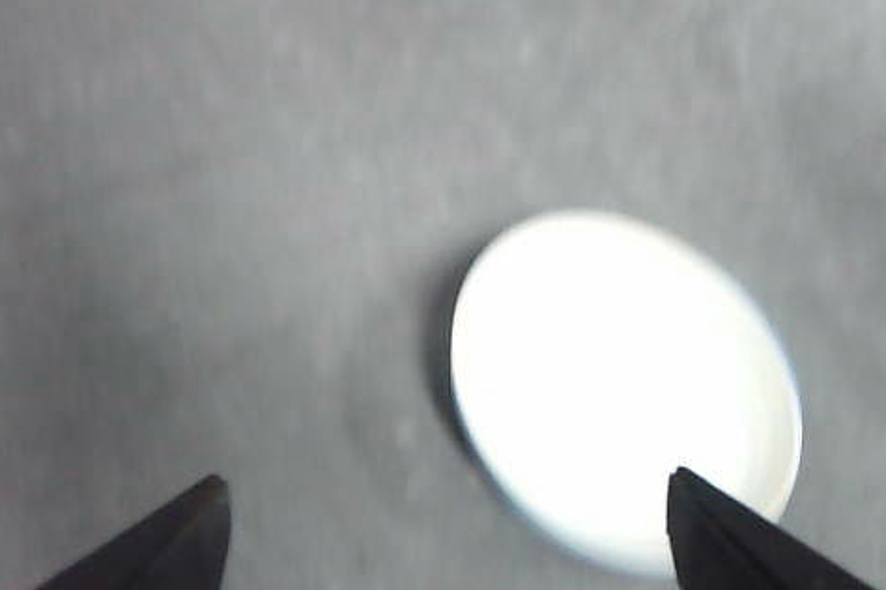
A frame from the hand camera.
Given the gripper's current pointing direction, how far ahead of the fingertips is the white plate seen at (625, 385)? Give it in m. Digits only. 0.333
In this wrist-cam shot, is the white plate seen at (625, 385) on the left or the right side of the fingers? right
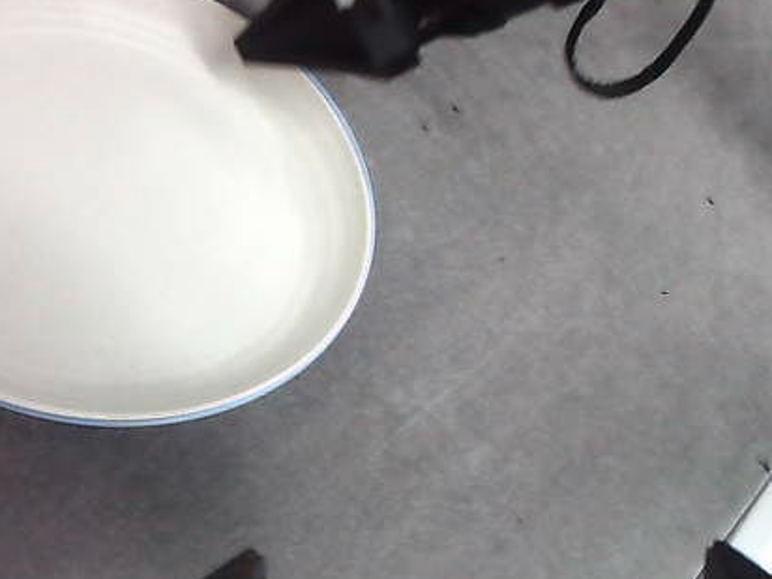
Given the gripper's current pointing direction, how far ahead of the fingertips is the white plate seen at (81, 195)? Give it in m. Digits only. 0.234
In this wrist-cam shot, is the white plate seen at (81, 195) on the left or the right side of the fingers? left
